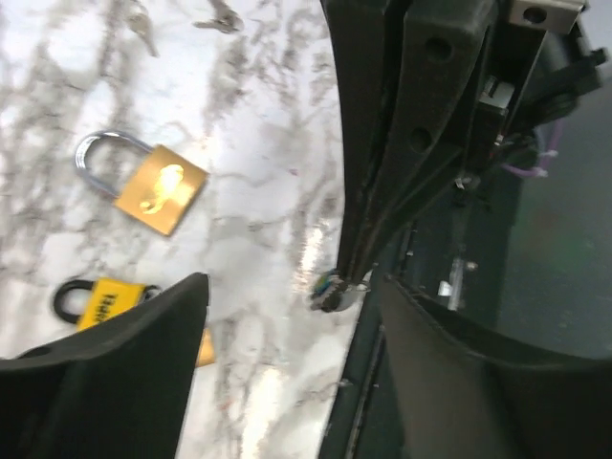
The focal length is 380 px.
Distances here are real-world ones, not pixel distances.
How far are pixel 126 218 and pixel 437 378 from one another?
11.61 inches

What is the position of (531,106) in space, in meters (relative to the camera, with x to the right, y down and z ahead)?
(0.210, -0.120, 0.349)

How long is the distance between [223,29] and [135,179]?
0.617 ft

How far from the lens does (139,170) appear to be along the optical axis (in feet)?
1.024

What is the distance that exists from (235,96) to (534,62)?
0.966 ft

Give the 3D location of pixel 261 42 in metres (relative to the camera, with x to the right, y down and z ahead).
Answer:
(-0.050, -0.202, 0.392)

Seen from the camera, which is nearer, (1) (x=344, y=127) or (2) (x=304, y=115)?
(1) (x=344, y=127)

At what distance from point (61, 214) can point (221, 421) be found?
0.214 meters

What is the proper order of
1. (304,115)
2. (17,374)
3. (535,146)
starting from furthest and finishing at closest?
(535,146), (304,115), (17,374)

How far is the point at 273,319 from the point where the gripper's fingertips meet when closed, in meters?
0.199

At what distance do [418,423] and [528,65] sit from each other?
0.412ft

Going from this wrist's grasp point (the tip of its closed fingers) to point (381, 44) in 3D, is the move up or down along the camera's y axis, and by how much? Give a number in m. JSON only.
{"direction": "up", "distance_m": 0.077}

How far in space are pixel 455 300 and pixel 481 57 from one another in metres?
0.327

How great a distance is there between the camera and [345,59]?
0.126 meters

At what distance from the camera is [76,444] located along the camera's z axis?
0.236ft

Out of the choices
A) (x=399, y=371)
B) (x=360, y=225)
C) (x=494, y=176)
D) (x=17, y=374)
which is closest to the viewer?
(x=17, y=374)

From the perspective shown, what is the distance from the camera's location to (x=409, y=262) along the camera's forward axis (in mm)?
394

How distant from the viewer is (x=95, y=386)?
0.253ft

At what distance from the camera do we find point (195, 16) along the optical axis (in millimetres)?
374

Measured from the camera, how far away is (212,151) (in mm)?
352

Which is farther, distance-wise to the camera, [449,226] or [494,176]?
[494,176]

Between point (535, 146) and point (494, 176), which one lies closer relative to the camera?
point (494, 176)

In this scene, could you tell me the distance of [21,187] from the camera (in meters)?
0.297

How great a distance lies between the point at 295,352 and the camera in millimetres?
338

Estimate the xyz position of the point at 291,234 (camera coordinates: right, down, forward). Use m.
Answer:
(-0.017, 0.001, 0.359)

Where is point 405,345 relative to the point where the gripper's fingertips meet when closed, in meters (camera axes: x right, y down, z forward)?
(0.038, 0.018, -0.027)

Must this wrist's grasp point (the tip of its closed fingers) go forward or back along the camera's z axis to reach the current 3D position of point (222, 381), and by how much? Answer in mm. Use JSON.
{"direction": "forward", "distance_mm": 165}
